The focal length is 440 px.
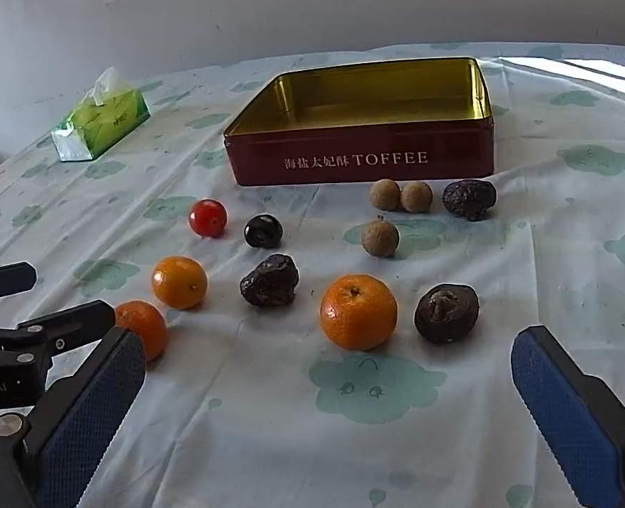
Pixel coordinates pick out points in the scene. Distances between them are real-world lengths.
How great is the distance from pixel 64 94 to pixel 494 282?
1.45 metres

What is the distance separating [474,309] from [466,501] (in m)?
0.10

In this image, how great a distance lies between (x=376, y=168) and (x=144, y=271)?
8.09 inches

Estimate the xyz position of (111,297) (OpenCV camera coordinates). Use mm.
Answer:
(-153, 36, 310)

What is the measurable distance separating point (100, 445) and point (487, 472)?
0.15 m

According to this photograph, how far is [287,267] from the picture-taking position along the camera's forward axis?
0.26 m

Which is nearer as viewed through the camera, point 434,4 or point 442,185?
point 442,185

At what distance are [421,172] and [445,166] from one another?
2.1 centimetres

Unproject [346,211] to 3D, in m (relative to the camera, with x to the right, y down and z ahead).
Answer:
(0.026, -0.032, 0.335)

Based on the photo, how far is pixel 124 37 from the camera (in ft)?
3.24

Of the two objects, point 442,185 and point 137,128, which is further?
point 137,128

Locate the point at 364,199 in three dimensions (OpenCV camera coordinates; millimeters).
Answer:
(41, -43, 342)

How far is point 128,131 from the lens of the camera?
0.60m

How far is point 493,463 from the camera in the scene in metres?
0.17

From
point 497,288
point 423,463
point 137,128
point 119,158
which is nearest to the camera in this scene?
point 423,463

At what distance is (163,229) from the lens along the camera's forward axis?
0.37 m

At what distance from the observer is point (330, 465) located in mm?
185

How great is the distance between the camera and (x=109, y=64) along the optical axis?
1.07 metres

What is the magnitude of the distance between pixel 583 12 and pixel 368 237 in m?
0.68

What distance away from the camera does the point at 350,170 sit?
359 mm

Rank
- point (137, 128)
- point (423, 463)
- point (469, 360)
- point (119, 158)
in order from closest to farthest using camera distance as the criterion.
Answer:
point (423, 463), point (469, 360), point (119, 158), point (137, 128)

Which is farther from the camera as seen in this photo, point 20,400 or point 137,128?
point 137,128

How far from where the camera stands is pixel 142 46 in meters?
0.99
